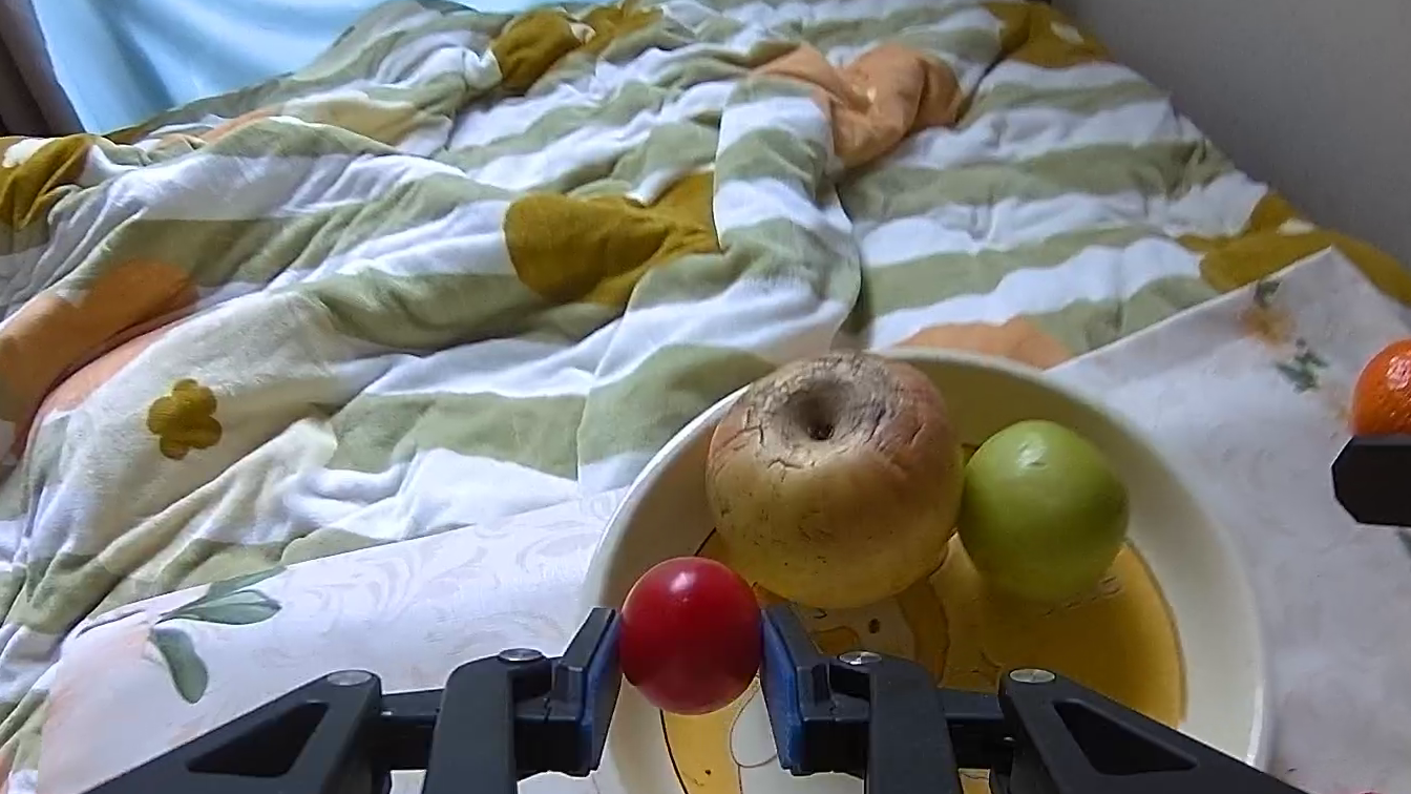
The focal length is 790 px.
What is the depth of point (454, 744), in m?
0.080
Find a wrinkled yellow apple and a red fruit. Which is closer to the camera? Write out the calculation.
Wrinkled yellow apple: at (836, 461), depth ~ 18.8 cm
Red fruit: at (690, 642), depth ~ 12.8 cm
Comparison: 12.8 < 18.8
Closer to the camera: red fruit
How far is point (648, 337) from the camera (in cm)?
49.5
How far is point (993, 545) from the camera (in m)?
0.198
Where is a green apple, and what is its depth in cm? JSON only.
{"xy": [1046, 509], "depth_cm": 19.1}
